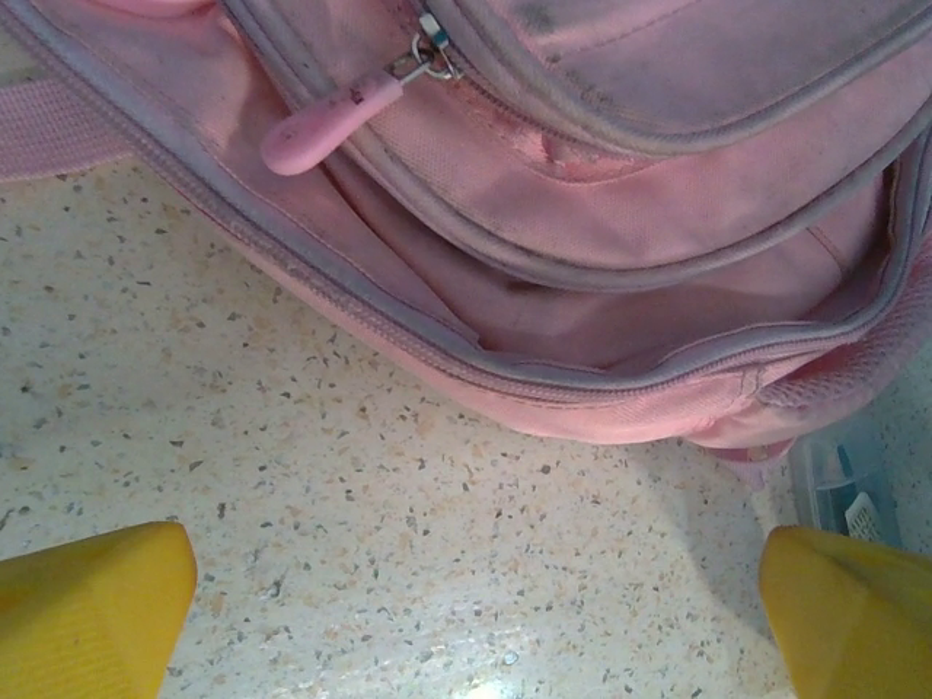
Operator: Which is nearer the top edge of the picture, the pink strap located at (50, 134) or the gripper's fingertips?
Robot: The pink strap located at (50, 134) is nearer the top of the picture than the gripper's fingertips.
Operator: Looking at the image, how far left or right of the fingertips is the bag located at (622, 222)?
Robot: Best guess: 1.4 inches right.
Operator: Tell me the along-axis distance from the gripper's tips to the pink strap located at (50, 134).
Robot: I'd say 3.3 inches.
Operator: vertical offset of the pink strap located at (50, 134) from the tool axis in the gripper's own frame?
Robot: Move 2.2 inches up.
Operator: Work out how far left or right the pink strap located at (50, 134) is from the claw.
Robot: Something like 4.3 inches left.
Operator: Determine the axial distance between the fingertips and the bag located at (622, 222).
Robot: Around 2.8 inches forward.
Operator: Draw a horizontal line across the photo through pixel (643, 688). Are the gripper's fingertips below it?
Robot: No.
